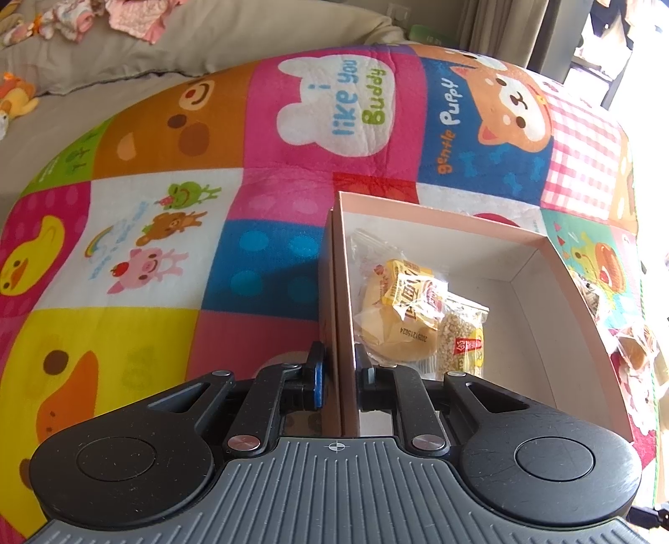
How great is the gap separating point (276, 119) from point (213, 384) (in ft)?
0.981

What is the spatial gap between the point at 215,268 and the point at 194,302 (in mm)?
34

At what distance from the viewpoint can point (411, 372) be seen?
94 millimetres

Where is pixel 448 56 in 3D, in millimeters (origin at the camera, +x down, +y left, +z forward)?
(-310, -157, 339)

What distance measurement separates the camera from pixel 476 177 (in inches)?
13.71

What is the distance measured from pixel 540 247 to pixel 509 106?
8.71 inches

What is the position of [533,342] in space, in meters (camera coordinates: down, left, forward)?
(0.053, -0.161, 0.217)

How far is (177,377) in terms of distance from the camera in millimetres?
162

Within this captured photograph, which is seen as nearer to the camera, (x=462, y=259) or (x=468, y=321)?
(x=468, y=321)

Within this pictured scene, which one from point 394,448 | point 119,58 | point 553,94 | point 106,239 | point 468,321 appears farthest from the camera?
point 119,58

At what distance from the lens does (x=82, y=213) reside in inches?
11.05

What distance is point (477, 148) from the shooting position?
33.2cm

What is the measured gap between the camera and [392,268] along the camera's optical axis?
0.636 feet

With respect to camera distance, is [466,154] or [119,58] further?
[119,58]

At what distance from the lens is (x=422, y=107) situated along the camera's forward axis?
1.017ft

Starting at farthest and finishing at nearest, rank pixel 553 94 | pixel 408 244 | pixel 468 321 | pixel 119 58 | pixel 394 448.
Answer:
pixel 119 58
pixel 553 94
pixel 408 244
pixel 468 321
pixel 394 448

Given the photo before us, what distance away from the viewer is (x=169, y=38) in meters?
0.633

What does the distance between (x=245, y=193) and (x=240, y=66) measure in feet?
0.598

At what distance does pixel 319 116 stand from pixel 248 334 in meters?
0.242

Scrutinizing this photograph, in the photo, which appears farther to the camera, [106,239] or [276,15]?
[276,15]

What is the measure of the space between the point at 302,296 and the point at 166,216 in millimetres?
175

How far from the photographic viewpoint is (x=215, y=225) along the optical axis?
25.5 centimetres

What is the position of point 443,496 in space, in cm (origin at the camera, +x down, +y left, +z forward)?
(4.0, -1.9, 4.4)
